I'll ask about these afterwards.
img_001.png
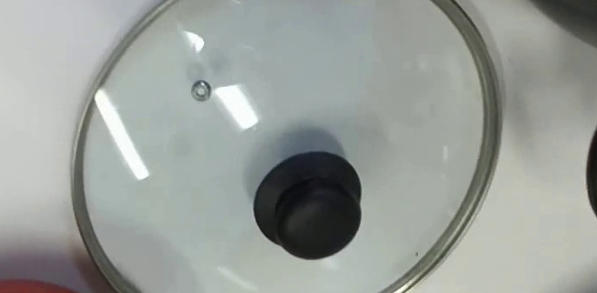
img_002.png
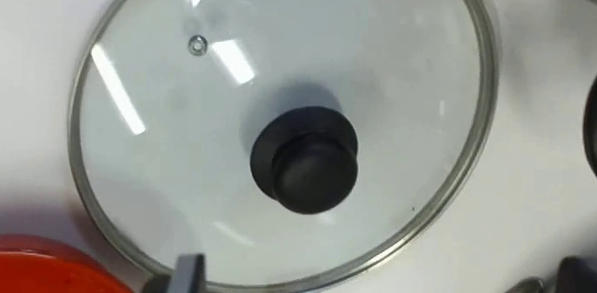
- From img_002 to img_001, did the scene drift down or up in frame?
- Down.
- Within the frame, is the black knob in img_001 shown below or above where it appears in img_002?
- Below.
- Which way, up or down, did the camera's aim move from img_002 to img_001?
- Up.
